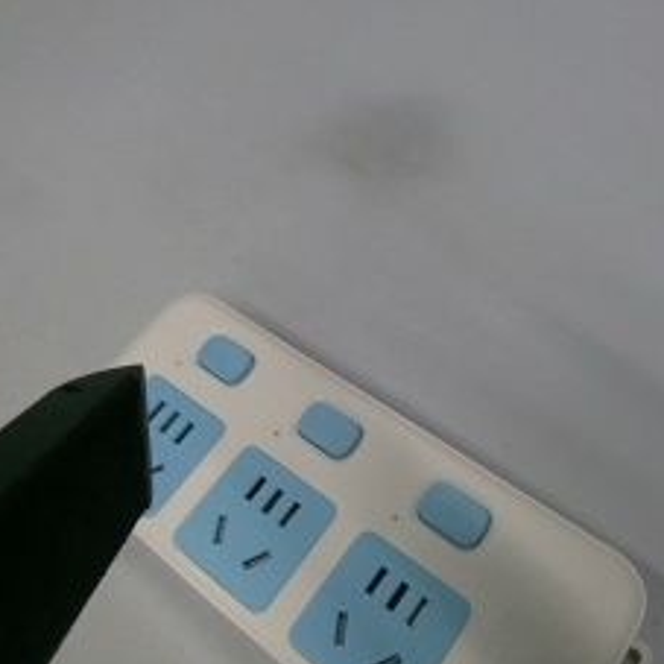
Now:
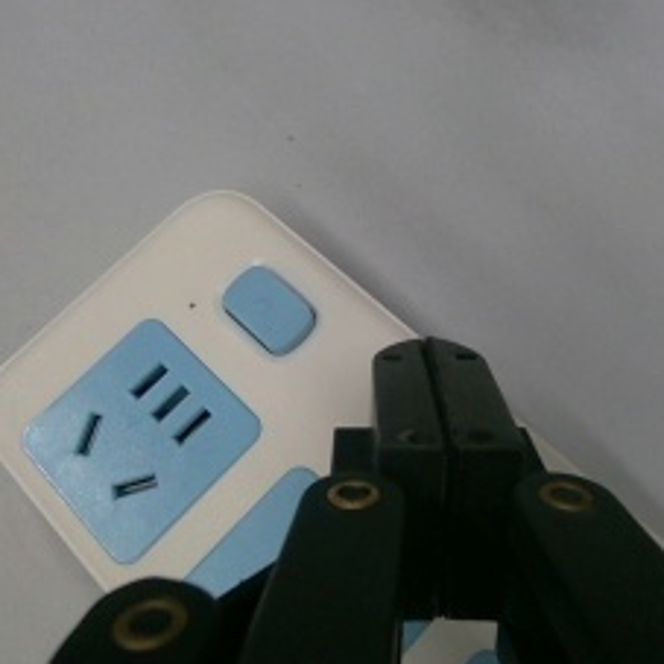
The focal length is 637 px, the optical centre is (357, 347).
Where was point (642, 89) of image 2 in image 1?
[462, 198]
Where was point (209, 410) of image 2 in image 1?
[193, 422]
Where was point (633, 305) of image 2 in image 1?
[466, 334]
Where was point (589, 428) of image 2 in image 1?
[443, 414]
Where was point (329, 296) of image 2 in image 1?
[260, 347]
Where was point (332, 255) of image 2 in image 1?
[270, 330]
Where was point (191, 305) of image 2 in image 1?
[178, 364]
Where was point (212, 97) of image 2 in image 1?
[184, 239]
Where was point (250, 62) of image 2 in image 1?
[207, 214]
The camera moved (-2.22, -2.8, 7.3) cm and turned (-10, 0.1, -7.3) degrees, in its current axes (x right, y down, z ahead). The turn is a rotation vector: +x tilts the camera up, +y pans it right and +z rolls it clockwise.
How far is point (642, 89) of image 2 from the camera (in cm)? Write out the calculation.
Same point in image 1: (462, 198)
Lens distortion: small
Without the rotation = (462, 198) rotated by (10, -0.1, 7.3) degrees = (493, 91)
Shift in x = 493 - 642 = -149 px
Pixels from centre = 493 - 357 = 136 px
Depth = (focal length * move right - pixels from centre * move ahead) / shift = (637 * (-2.22) - 136 * 7.3) / (-149) = (-1414.14 - 992.8) / (-149) = -2406.94 / (-149) = 16.2 cm
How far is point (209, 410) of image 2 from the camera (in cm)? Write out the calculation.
Same point in image 1: (193, 422)
Lens distortion: small
Without the rotation = (193, 422) rotated by (10, -0.1, 7.3) degrees = (191, 289)
Shift in y = 289 - 410 = -121 px
Pixels from centre = 289 - 347 = -58 px
Depth = (focal length * move down - pixels from centre * move ahead) / shift = (637 * (-2.8) - (-58) * 7.3) / (-121) = (-1783.6 - (-423.4)) / (-121) = -1360.2 / (-121) = 11.2 cm
